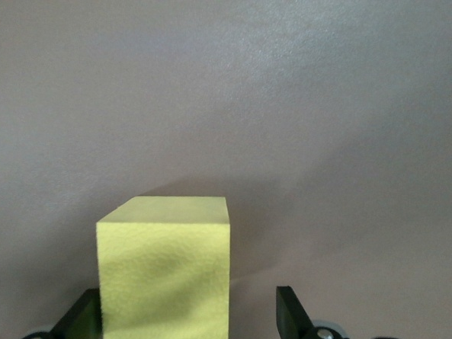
(1) Work out how far left or right the yellow block at pixel (x=167, y=270) is from the claw. Measure in mm. Roughly is fine. Tell me briefly.
Solution: 7mm left or so.
